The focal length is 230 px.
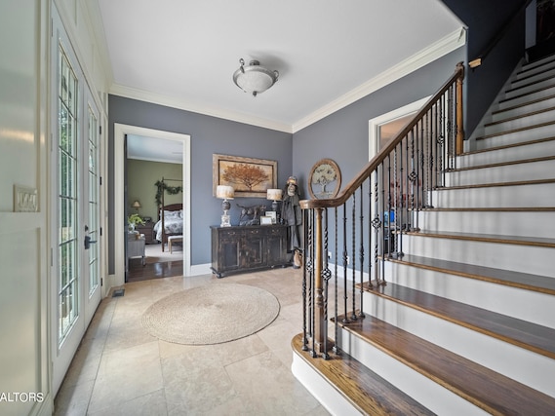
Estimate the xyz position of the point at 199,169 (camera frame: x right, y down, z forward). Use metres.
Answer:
(-1.32, -0.65, 3.77)

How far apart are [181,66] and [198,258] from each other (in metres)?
2.77

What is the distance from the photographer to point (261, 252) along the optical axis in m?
3.91

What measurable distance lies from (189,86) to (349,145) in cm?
251

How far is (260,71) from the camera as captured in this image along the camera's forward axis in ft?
8.77

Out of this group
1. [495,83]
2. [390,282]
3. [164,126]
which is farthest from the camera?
[164,126]

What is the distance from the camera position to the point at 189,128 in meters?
3.70

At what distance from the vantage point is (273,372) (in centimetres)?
157

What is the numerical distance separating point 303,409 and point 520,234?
1799mm

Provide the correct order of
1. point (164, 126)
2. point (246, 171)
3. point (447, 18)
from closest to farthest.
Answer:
point (447, 18), point (164, 126), point (246, 171)

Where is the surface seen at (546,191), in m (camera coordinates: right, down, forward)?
(1.83, -0.11, 1.66)

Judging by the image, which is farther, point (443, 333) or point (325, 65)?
point (325, 65)

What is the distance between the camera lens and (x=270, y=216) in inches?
166

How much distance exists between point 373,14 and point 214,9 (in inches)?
56.7

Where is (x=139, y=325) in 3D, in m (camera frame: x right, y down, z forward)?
(-1.30, 1.11, 2.10)

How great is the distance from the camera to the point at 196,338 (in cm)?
192

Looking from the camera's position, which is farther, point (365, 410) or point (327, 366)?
point (327, 366)

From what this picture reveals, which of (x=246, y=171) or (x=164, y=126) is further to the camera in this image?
(x=246, y=171)

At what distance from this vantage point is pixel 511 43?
9.64 ft

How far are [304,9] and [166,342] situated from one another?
10.2ft

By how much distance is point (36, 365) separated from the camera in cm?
104

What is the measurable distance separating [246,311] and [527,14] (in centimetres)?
521

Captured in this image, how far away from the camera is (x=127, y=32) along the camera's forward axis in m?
2.25
